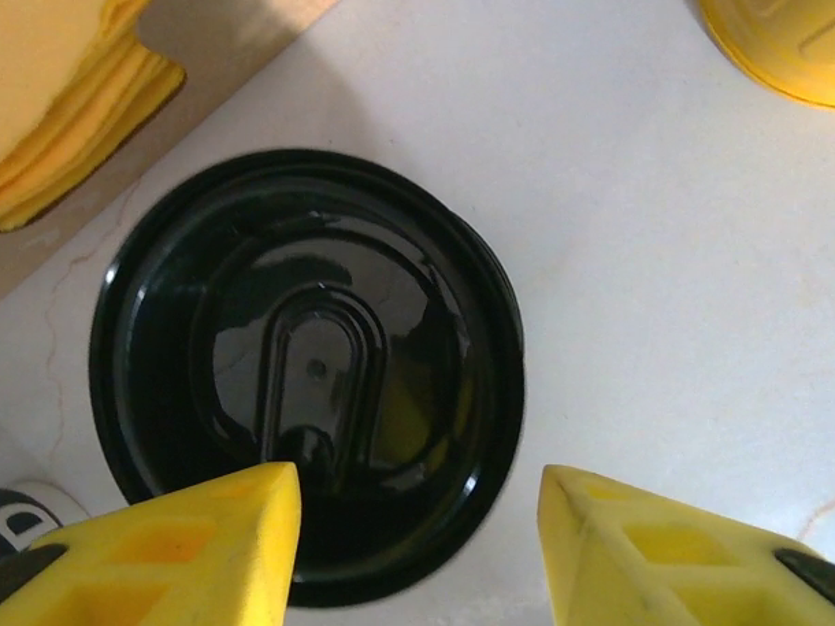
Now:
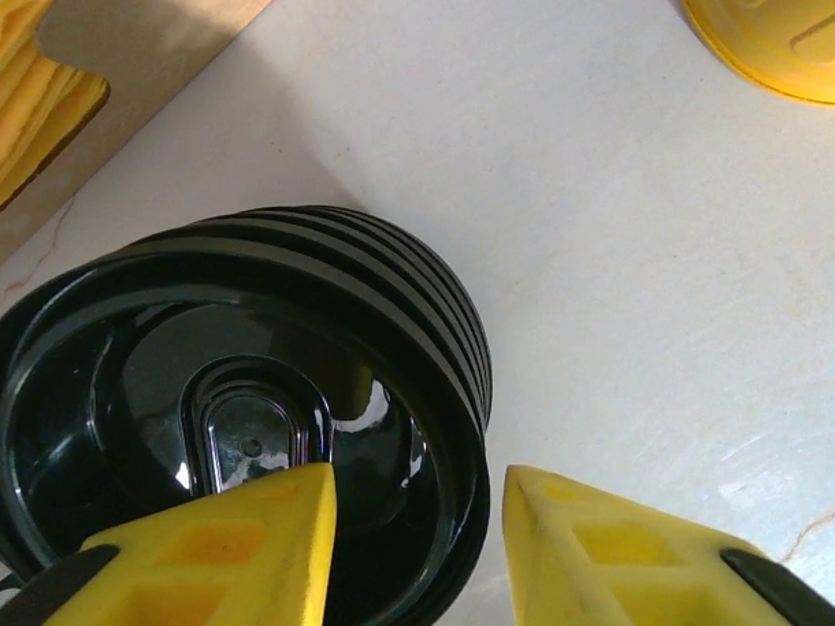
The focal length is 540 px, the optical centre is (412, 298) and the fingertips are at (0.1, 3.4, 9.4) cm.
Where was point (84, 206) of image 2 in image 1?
[151, 184]
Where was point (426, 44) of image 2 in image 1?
[466, 49]
